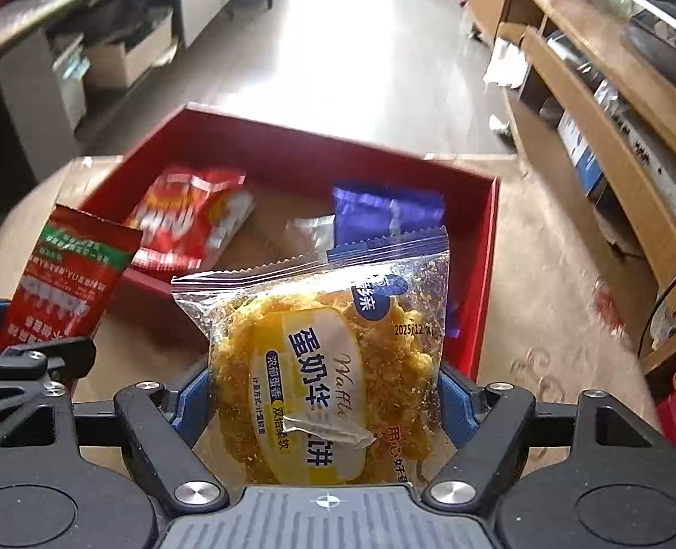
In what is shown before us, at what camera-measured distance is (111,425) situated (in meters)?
0.079

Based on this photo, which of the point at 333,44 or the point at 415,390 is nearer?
the point at 415,390

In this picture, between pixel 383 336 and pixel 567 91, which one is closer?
pixel 383 336

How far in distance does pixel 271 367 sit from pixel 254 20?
5.178 feet

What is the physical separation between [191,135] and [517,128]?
66.3cm

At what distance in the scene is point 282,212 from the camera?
1.169 ft

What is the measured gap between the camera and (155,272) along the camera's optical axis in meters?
0.262

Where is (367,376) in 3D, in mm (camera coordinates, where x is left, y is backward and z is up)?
(-8, -112, -27)

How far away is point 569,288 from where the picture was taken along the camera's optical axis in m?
0.330

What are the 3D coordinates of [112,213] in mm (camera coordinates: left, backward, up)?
(168, -291, 45)

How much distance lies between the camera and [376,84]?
3.526 feet

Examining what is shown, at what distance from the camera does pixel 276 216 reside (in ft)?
1.155

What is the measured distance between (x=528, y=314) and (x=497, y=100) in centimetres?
99.6

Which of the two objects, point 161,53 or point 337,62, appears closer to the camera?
point 161,53

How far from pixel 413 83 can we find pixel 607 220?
2.267ft

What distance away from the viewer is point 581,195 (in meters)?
0.661

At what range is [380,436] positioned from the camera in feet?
0.363

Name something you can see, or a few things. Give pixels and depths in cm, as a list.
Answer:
- waffle cake packet (328,366): 11.1 cm
